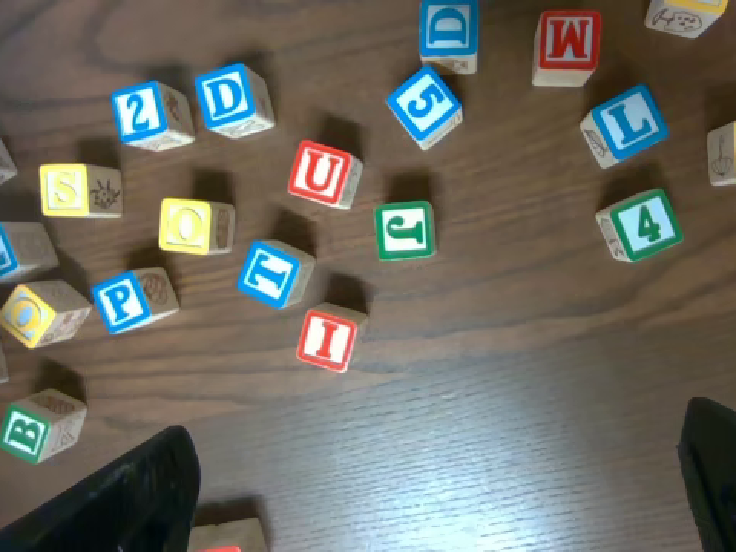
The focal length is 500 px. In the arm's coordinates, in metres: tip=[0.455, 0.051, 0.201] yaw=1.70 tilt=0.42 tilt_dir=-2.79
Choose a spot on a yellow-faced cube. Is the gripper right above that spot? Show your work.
Yellow-faced cube: at (82, 192)
Where the gripper would land: (458, 324)
Error right in the image ~ -0.217 m
Error up in the image ~ 0.078 m
Image right, in the arm's axes = (cos(yaw), sin(yaw)) = (cos(1.70), sin(1.70)) = (-0.129, 0.992)
Image up, in the arm's axes = (-sin(yaw), cos(yaw)) = (-0.992, -0.129)
Move = error right * image right + error up * image up = -0.217 * (-0.129, 0.992) + 0.078 * (-0.992, -0.129) = (-0.049, -0.225) m
New position = tip + move = (0.455, 0.051) + (-0.049, -0.225) = (0.406, -0.174) m
Distance to move = sqrt((-0.049)**2 + (-0.225)**2) = 0.230 m
Lined up (within 0.02 m)? 0.230 >= 0.02, so no
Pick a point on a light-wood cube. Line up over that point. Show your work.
Light-wood cube: at (45, 416)
Where the gripper would land: (458, 324)
Error right in the image ~ -0.252 m
Error up in the image ~ -0.058 m
Image right, in the arm's axes = (cos(yaw), sin(yaw)) = (cos(1.70), sin(1.70)) = (-0.129, 0.992)
Image up, in the arm's axes = (-sin(yaw), cos(yaw)) = (-0.992, -0.129)
Move = error right * image right + error up * image up = -0.252 * (-0.129, 0.992) + (-0.058) * (-0.992, -0.129) = (0.090, -0.243) m
New position = tip + move = (0.455, 0.051) + (0.090, -0.243) = (0.545, -0.192) m
Distance to move = sqrt(0.090**2 + (-0.243)**2) = 0.259 m
Lined up already (within 0.02 m)? 0.259 >= 0.02, so no
